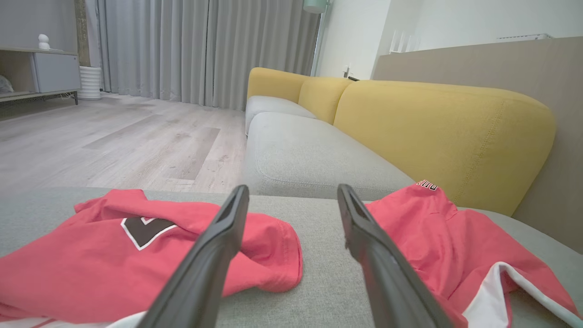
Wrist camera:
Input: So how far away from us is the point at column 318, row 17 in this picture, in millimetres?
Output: 3183 millimetres
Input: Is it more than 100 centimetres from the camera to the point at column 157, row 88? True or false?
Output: True
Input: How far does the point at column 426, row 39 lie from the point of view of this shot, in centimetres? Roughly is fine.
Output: 159 centimetres
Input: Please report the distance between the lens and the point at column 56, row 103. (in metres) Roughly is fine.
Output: 2.06 metres
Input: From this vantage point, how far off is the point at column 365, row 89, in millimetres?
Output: 1308 millimetres
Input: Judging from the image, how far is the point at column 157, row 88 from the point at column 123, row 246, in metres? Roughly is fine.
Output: 3.63 metres
